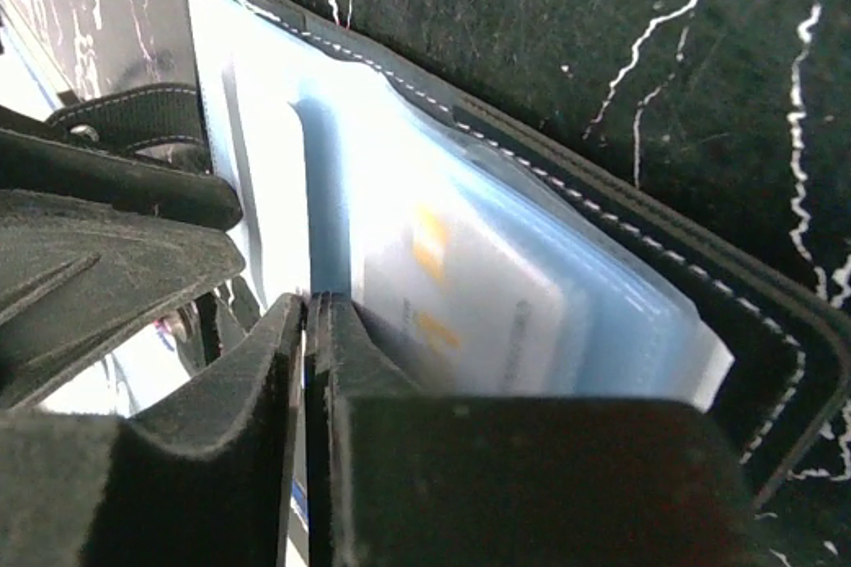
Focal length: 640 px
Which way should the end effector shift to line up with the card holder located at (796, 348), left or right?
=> right
